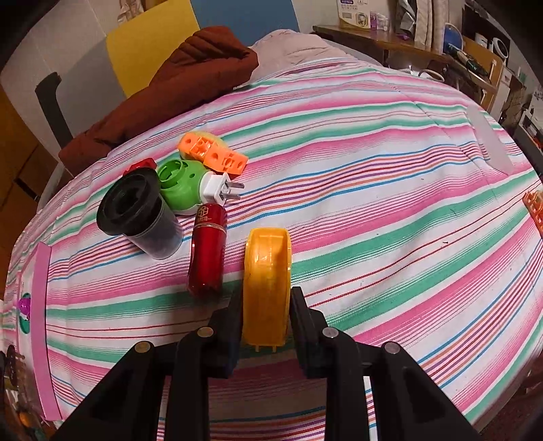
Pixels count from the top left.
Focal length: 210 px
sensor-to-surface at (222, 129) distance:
0.24 m.
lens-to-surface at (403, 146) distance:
0.18 m.
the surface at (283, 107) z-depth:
0.24 m.
